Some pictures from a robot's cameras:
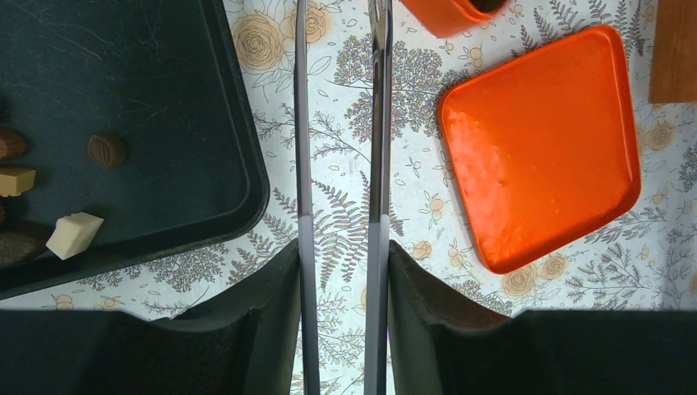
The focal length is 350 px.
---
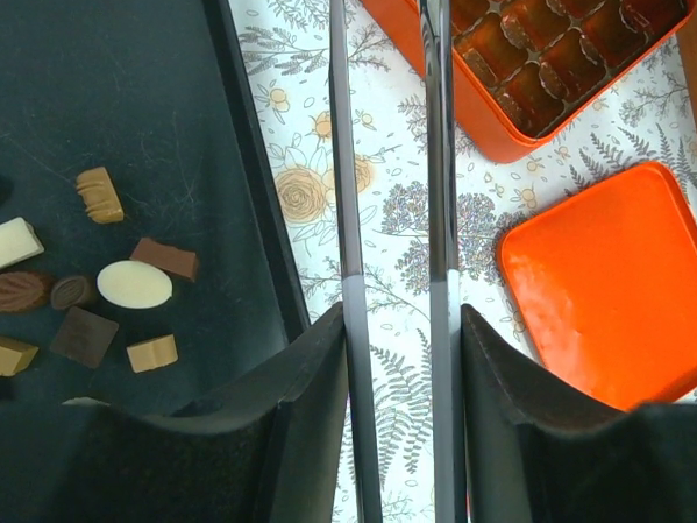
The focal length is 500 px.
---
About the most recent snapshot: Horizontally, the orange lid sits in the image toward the right.
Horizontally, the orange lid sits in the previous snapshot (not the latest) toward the right.
